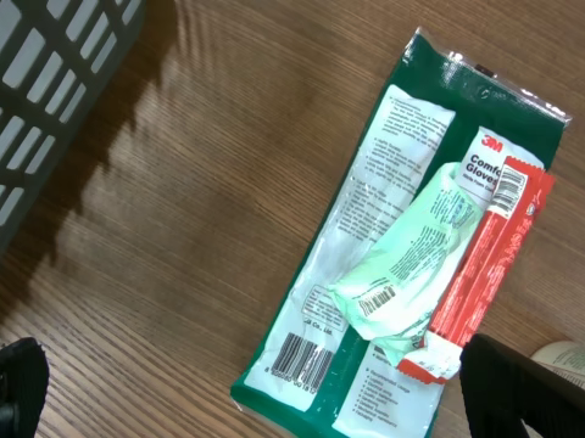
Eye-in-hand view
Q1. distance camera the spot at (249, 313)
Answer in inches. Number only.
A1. 11.2

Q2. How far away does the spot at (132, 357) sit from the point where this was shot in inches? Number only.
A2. 10.6

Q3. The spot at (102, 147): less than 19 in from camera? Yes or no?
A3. Yes

